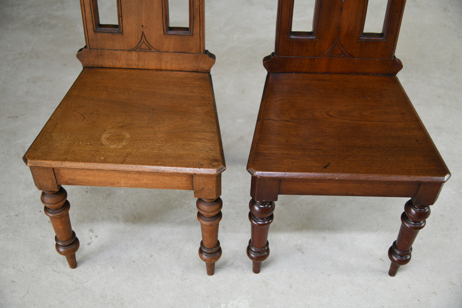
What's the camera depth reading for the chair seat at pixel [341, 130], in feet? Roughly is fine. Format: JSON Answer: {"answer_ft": 5}
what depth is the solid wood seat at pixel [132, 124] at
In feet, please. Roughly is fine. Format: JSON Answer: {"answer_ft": 5}
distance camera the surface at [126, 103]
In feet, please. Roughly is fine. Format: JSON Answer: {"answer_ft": 5}
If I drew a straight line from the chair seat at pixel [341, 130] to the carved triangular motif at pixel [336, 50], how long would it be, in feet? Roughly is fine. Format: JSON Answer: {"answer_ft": 1}
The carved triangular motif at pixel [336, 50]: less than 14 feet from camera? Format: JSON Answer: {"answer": true}
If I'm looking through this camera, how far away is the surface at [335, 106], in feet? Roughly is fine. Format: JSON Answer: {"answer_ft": 6}
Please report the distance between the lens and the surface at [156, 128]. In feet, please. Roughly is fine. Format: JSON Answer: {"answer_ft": 5}
